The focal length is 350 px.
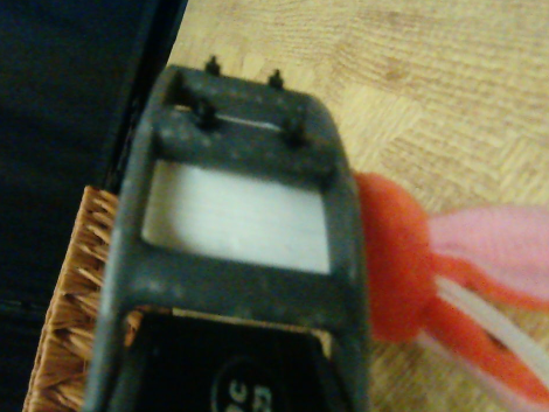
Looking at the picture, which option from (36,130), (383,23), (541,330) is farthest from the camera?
(36,130)

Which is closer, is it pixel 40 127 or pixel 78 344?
pixel 78 344

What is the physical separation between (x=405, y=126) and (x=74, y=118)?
2.487 feet

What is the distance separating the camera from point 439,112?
0.110 metres

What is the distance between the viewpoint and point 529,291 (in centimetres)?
8.4

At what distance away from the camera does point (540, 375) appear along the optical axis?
80mm

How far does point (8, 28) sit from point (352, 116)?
29.54 inches

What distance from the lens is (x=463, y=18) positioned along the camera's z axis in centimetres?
11.2

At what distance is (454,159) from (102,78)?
0.767 metres

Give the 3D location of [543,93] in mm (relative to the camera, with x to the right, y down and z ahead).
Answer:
(61, -26, 91)

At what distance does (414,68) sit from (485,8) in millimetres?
23

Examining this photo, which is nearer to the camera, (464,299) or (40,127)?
(464,299)

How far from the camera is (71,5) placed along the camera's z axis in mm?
615

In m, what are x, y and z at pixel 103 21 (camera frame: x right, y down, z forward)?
(-0.351, -0.380, 0.655)

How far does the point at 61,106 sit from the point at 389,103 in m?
0.748

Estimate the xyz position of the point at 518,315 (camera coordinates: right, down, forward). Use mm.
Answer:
(50, 22, 85)

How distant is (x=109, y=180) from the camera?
0.776 meters

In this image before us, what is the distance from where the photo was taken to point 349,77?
5.78 inches

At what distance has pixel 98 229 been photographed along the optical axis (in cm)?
28.3

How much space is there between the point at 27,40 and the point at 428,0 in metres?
0.754

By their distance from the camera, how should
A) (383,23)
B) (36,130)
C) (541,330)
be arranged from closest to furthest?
(541,330), (383,23), (36,130)

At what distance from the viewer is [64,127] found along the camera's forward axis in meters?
0.684

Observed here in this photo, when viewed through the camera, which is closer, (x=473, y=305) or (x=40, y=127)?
(x=473, y=305)
